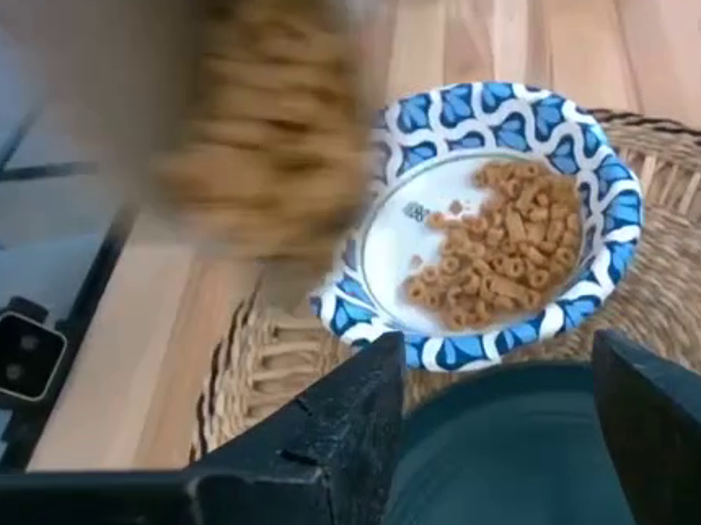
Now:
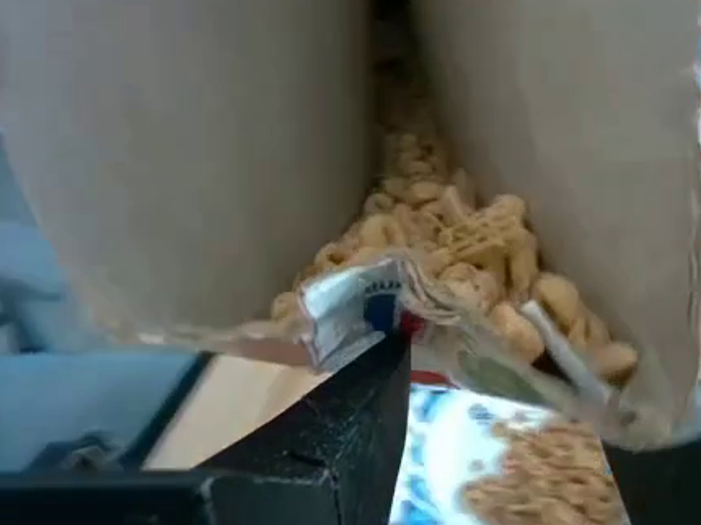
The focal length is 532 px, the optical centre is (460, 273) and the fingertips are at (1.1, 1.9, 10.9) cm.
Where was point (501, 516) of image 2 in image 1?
[443, 301]
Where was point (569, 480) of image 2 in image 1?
[508, 255]
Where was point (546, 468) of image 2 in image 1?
[485, 249]
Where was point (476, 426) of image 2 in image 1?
[413, 223]
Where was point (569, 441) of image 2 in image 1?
[506, 219]
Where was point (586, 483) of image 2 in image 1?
[524, 255]
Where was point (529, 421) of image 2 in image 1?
[466, 209]
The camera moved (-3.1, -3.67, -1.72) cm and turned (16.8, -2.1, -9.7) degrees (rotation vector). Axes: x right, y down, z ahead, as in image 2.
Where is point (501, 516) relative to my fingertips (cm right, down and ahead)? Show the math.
In image 1: (443, 301)
Lens distortion: small
Without the rotation = (443, 301) rotated by (-16.8, 2.1, 9.7) degrees = (444, 462)
Parallax in x = 444 − 501 = -57 px
Pixels from centre = 444 − 460 = -16 px
Depth = (focal length × move right − pixels from centre × move ahead) ÷ parallax = (532 × (-3.1) − (-16) × (-1.72)) ÷ (-57) = (-1649.2 − 27.52) ÷ (-57) = -1676.72 ÷ (-57) = 29.4 cm
Right of the camera = (x − centre x) × depth ÷ focal length = (501 − 460) × 29.4 ÷ 532 = 2.3 cm
Down from the camera = (y − centre y) × depth ÷ focal length = (516 − 273) × 29.4 ÷ 532 = 13.4 cm
From the fingertips = (right, down, depth) − fingertips = (2.3, 13.4, 29.4) − (1.1, 1.9, 10.9) = (1.2, 11.5, 18.5) cm
Would the fingertips close on that exact spot? no
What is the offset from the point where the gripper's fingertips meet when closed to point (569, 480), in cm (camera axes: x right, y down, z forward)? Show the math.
In image 1: (508, 255)
Lens distortion: small
Without the rotation = (508, 255) rotated by (-16.8, 2.1, 9.7) degrees = (519, 424)
Parallax in y = 424 − 480 = -56 px
Pixels from centre = 424 − 273 = 151 px
Depth = (focal length × move down − pixels from centre × move ahead) ÷ parallax = (532 × (-3.67) − 151 × (-1.72)) ÷ (-56) = (-1952.44 − (-259.72)) ÷ (-56) = -1692.72 ÷ (-56) = 30.2 cm
Right of the camera = (x − centre x) × depth ÷ focal length = (569 − 460) × 30.2 ÷ 532 = 6.2 cm
Down from the camera = (y − centre y) × depth ÷ focal length = (480 − 273) × 30.2 ÷ 532 = 11.8 cm
From the fingertips = (right, down, depth) − fingertips = (6.2, 11.8, 30.2) − (1.1, 1.9, 10.9) = (5.1, 9.9, 19.3) cm
Would the fingertips close on that exact spot? no
